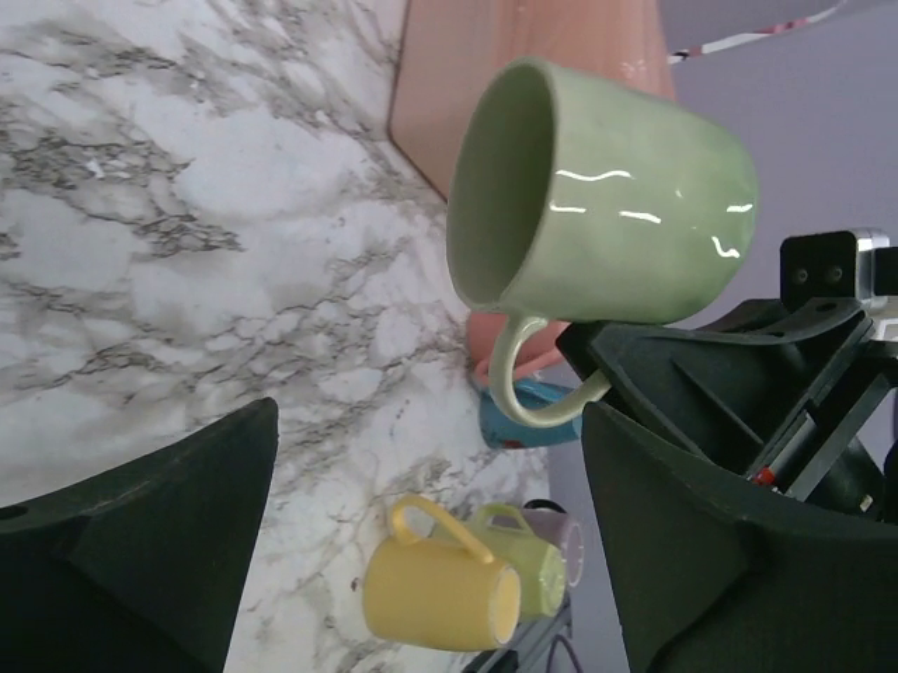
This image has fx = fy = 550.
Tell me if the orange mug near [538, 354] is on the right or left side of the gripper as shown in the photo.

right

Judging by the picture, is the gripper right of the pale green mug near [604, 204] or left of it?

left

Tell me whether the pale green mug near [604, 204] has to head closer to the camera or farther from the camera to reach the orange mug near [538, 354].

farther

